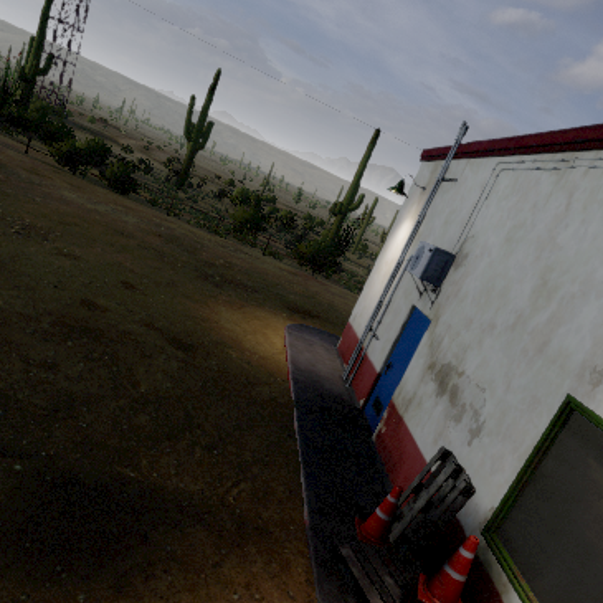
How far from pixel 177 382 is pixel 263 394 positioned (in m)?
1.61

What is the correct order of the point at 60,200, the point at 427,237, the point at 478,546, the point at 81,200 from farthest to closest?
the point at 81,200 → the point at 60,200 → the point at 427,237 → the point at 478,546

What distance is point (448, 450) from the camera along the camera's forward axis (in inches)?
246

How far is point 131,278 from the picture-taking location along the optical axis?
38.8 feet

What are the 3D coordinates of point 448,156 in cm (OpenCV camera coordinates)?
(272, -270, 1052)

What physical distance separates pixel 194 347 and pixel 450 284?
4483mm

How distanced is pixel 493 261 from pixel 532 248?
2.71ft

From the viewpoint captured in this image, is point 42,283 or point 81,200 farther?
point 81,200

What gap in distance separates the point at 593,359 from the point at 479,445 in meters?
1.60

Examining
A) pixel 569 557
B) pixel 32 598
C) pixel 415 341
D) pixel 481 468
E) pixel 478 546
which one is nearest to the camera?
pixel 32 598

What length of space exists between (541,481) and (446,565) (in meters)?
1.13

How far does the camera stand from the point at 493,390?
6.02m

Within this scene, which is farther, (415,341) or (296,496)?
(415,341)

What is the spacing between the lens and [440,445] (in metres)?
6.61

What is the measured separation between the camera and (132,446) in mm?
5766

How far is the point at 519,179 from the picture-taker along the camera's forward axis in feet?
24.8

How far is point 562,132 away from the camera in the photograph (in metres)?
6.77

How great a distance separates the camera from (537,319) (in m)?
5.80

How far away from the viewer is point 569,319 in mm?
5318

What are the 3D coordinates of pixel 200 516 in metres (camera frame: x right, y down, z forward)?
(-1.01, 2.13, 5.01)

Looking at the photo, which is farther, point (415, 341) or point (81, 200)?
point (81, 200)

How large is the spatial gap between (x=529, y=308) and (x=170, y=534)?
174 inches

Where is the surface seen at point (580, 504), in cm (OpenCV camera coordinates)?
(220, 163, 430)
